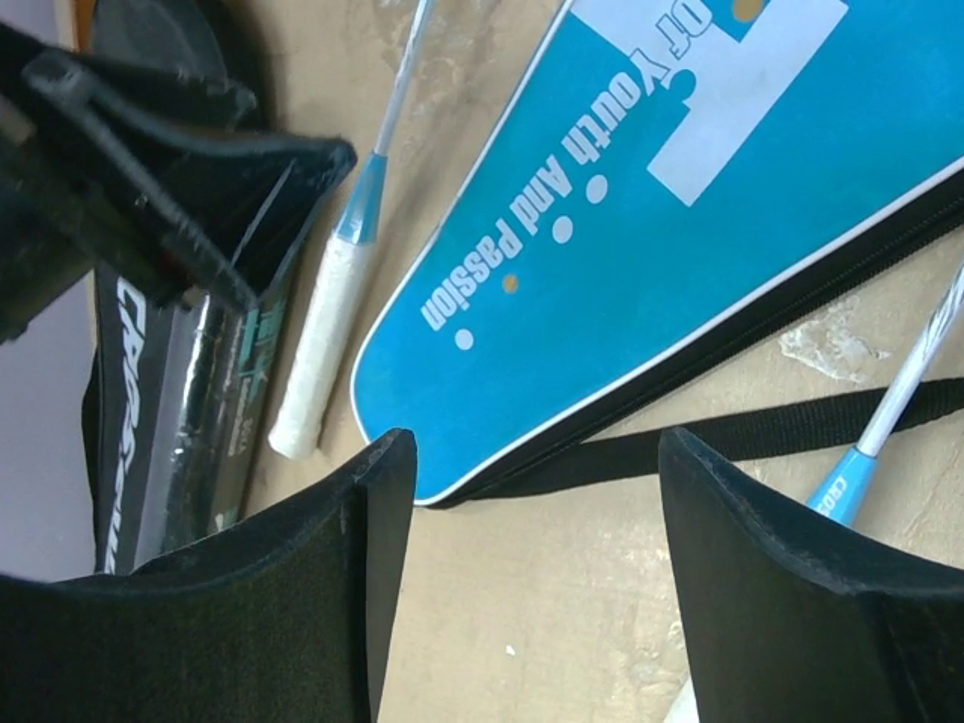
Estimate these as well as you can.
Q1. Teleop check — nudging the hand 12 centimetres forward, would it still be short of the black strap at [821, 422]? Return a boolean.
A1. false

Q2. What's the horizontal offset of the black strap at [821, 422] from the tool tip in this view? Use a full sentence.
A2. The lateral move that lines the hand up with the black strap at [821, 422] is 0.103 metres to the right.

